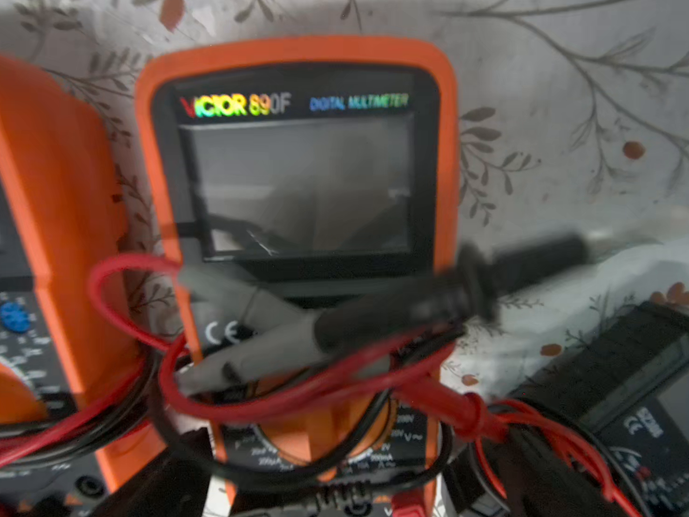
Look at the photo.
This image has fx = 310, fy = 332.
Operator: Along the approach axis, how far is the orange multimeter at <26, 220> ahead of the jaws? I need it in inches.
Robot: 0.9 in
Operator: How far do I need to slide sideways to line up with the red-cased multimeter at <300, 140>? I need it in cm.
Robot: left: 1.6 cm
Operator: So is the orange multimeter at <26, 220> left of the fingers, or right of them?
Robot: left
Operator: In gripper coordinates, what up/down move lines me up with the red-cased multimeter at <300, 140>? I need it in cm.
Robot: up: 8.0 cm
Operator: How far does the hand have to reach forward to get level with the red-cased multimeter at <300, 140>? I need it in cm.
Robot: 2.4 cm
